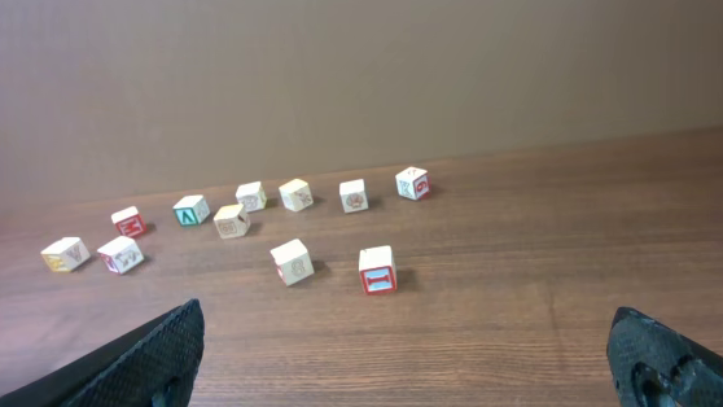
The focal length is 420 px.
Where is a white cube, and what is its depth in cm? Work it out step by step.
Location: (290, 257)
Opposite edges: (284, 243), (301, 279)
Size in pixels = √((301 − 284)² + (279 − 243)²) = 40 px
Actual size ≈ 3.9 cm
Distance from the camera = focal length × actual size ÷ size in pixels = 420 × 3.9 ÷ 40 = 41.0 cm
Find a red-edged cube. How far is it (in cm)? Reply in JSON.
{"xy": [127, 219], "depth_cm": 55.5}
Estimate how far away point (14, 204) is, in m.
0.73
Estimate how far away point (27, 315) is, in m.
0.44
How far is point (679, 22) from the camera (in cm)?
53.5
